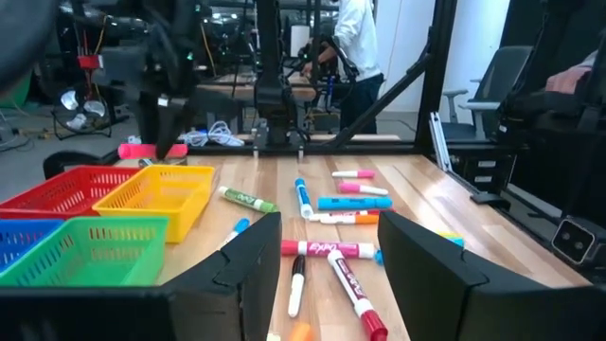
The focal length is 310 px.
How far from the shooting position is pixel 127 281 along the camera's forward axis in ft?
0.86

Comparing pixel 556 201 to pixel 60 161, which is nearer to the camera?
pixel 60 161

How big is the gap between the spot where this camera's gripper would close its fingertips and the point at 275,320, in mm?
224

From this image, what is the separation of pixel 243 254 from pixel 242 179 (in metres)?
0.55

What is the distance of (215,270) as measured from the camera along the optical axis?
0.06 m

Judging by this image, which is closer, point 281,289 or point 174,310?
point 174,310

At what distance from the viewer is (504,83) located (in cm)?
195.2

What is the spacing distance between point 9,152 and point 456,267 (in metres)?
4.58

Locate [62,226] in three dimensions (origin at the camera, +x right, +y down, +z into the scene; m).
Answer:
(-0.264, 0.058, 0.330)

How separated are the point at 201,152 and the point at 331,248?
47.6cm

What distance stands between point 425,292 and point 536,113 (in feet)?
2.86

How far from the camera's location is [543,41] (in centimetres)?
69.1

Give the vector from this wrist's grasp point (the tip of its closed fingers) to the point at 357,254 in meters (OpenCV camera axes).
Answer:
(0.055, 0.081, 0.269)

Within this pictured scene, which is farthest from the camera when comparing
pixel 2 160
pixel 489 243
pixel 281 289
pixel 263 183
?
pixel 2 160

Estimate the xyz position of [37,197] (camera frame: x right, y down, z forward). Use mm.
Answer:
(-373, 33, 422)

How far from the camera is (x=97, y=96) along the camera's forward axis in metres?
3.67

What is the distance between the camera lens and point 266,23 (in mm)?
615

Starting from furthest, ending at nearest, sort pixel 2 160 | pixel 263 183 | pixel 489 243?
1. pixel 2 160
2. pixel 263 183
3. pixel 489 243

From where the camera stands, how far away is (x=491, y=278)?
6.1 cm

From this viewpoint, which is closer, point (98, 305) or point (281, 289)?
point (98, 305)

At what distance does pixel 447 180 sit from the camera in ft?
2.05

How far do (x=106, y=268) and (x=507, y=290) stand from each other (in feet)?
1.33

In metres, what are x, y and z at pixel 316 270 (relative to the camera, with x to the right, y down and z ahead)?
(0.014, 0.114, 0.361)

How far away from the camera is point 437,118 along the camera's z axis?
0.72 m

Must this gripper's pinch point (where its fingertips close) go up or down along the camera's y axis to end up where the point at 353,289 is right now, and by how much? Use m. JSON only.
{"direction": "down", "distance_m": 0.099}

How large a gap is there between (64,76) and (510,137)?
4.73 metres

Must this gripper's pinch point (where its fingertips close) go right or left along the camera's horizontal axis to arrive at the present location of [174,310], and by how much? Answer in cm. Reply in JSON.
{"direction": "left", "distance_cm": 2.5}
